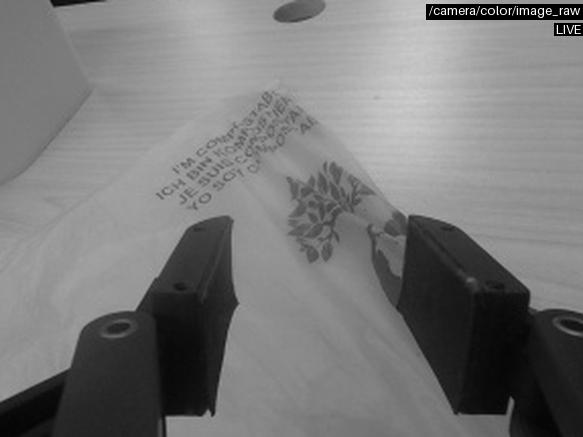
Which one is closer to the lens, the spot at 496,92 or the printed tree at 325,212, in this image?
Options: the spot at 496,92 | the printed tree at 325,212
the printed tree at 325,212

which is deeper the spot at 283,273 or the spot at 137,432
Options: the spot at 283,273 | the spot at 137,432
the spot at 283,273

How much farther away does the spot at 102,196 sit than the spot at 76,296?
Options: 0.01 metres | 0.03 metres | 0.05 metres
0.05 metres

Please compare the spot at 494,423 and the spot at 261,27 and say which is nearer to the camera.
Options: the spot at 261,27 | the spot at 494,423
the spot at 494,423

